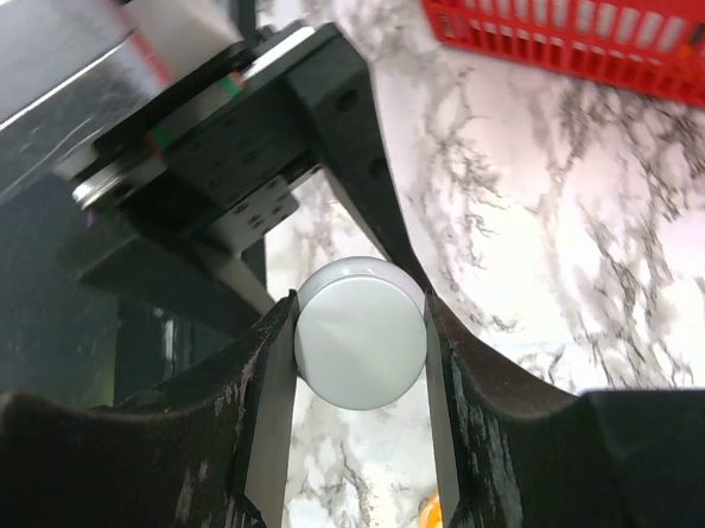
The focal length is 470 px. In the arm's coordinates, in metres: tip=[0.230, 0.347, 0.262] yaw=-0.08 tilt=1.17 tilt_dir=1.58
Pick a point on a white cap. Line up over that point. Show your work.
White cap: pixel (360, 329)
Going straight down, the gripper lands at: (364, 307)
Gap right in the picture ≈ 0.003 m
Gap up in the picture ≈ -0.009 m
Picture right, in the arm's axes = (cos(yaw), sin(yaw)) = (cos(-0.08), sin(-0.08)) = (0.997, -0.080)
Picture up, in the arm's axes = (-sin(yaw), cos(yaw)) = (0.080, 0.997)
Move = gap right · picture right + gap up · picture up = 0.003 · (0.997, -0.080) + (-0.009) · (0.080, 0.997) = (0.002, -0.009) m
Goal = tip + move = (0.230, 0.347) + (0.002, -0.009) = (0.232, 0.338) m
Length of the move = √(0.002² + (-0.009)²) = 0.009 m
Lined up before the move (within 0.02 m)? 0.009 < 0.02, so yes
